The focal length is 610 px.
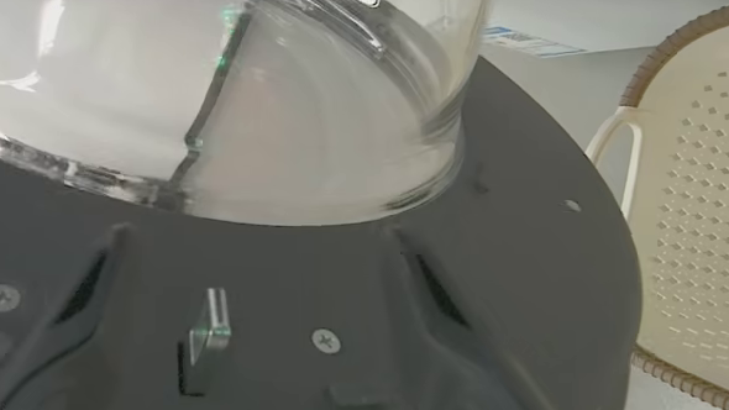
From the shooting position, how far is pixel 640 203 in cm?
44.8

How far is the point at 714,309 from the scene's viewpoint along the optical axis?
458 millimetres

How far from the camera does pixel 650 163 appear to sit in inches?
17.63

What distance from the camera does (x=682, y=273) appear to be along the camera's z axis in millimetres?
456

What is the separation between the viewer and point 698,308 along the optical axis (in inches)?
17.86

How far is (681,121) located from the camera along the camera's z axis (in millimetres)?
446

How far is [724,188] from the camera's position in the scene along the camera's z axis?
46.4 centimetres
